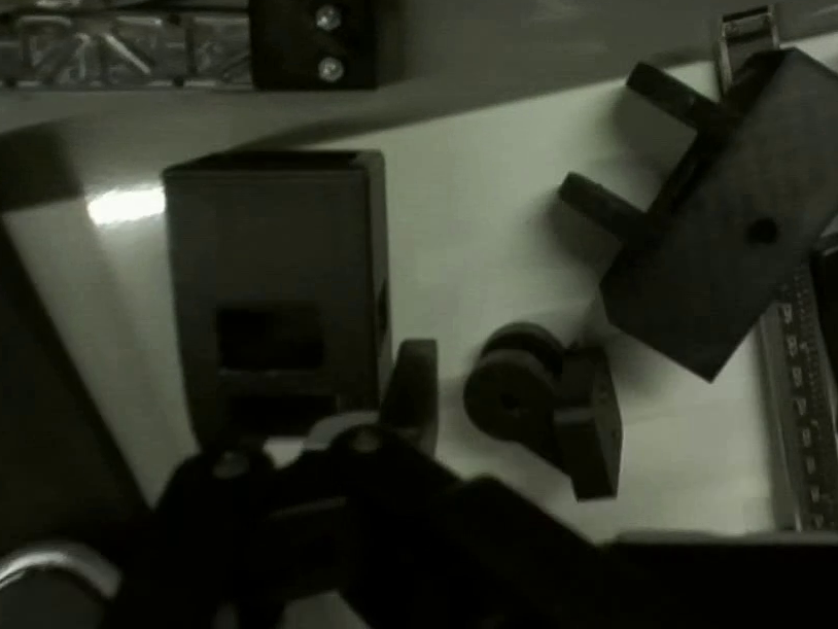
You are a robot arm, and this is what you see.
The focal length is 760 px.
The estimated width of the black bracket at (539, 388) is 0.047 m.
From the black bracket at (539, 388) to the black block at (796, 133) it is 0.088 m.
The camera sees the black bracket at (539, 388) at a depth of 0.195 m.
